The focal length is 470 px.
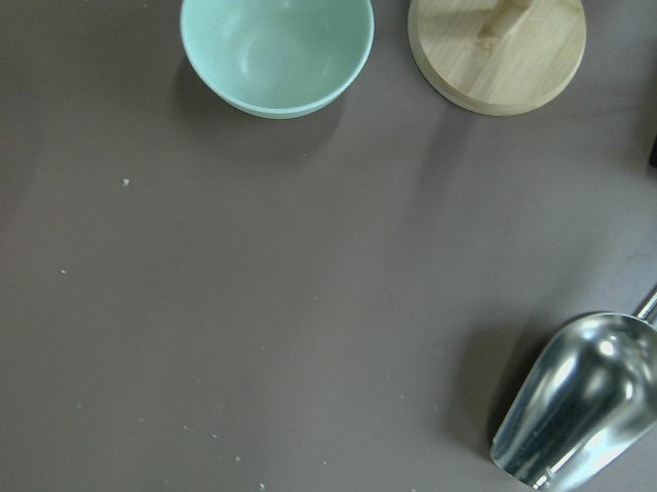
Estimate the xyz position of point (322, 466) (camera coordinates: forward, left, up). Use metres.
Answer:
(0.352, 0.005, -0.165)

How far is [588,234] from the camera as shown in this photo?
0.38 m

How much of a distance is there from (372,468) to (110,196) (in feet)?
0.94

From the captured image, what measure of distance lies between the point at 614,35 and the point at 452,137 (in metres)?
0.17

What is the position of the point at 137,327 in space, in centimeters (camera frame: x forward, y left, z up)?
(35.5, 14.4, -6.2)

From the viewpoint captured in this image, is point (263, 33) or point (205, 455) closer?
point (205, 455)

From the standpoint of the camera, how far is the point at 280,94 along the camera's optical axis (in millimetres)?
369

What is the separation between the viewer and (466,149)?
15.20 inches

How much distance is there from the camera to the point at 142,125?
0.37 meters

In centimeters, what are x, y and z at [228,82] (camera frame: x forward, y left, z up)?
(35.5, 7.6, 12.1)

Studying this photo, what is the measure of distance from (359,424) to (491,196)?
20.7 centimetres

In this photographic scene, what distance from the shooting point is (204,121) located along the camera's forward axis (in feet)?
1.23

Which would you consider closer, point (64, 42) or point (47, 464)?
point (47, 464)

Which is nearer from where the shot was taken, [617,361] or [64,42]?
[617,361]

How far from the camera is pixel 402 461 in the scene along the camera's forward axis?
1.167ft

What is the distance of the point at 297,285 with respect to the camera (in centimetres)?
36.6

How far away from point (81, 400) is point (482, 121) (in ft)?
1.24

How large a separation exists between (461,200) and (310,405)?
0.652ft

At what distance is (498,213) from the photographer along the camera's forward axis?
0.38 meters

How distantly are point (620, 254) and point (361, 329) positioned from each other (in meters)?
0.22

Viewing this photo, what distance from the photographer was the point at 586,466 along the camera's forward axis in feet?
1.12
